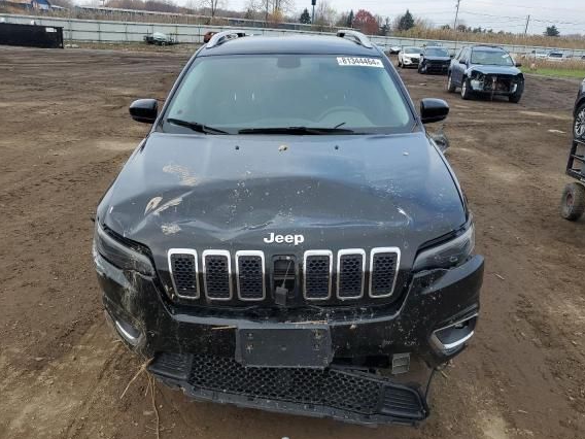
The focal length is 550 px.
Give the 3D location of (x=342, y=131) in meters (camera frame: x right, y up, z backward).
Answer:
(0.33, 0.59, -3.63)

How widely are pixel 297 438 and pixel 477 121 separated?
12753mm

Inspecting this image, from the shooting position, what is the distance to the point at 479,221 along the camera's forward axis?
6172 millimetres

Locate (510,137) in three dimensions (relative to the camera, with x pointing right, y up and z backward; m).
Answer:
(4.77, 1.79, -11.93)

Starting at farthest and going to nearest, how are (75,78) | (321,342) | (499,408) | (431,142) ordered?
(75,78) → (431,142) → (499,408) → (321,342)

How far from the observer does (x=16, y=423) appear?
284 cm

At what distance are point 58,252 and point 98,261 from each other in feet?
8.22

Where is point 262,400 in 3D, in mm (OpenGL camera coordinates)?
(-143, -853, -2570)

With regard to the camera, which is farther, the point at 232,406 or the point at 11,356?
the point at 11,356

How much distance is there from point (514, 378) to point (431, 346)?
1083mm

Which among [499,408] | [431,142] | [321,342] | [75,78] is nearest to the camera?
[321,342]

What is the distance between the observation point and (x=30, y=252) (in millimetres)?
4918

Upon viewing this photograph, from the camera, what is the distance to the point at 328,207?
258 centimetres

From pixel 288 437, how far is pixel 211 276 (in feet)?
3.27

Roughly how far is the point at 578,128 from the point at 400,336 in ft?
32.6

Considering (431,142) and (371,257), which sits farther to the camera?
(431,142)

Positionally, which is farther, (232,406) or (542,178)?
(542,178)

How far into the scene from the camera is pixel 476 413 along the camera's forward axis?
298 cm

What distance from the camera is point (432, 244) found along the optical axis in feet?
8.30

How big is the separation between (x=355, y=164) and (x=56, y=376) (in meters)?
2.15

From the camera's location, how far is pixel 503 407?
3046mm

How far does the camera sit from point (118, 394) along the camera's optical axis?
306cm

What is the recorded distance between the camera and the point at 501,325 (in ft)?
12.9
